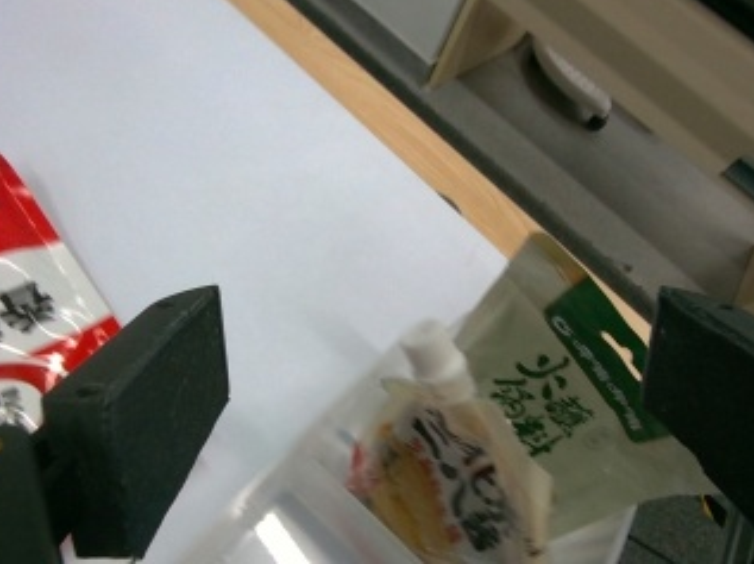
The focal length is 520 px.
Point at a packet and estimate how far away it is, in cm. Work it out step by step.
Location: (555, 351)
Opposite edges: (509, 268), (630, 502)
Span in pixels = sqrt((630 - 509)**2 + (502 - 268)**2) = 263 px
Physical span ~ 12.8 cm
Depth = focal length * physical span / span in pixels = 520 * 12.8 / 263 = 25.3 cm
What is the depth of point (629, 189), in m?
1.669
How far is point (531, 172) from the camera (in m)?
1.550
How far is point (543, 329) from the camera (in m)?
0.260
